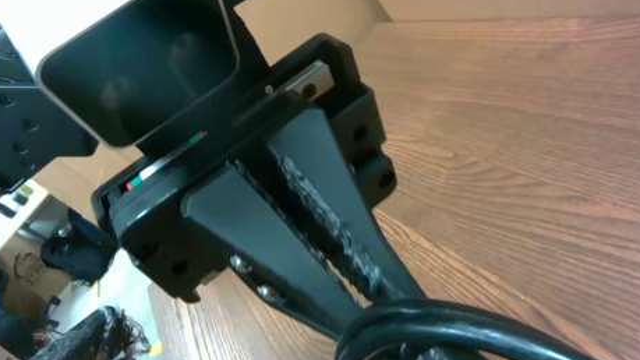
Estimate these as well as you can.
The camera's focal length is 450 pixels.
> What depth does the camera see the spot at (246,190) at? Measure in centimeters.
Its depth is about 12.6 centimeters.
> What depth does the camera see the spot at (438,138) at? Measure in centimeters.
Its depth is about 68.6 centimeters.
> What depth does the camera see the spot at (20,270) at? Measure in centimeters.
Its depth is about 333.8 centimeters.
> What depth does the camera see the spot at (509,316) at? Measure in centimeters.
Its depth is about 46.1 centimeters.
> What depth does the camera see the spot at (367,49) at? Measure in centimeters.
Its depth is about 102.3 centimeters.
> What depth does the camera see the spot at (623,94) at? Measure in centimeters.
Its depth is about 53.8 centimeters.
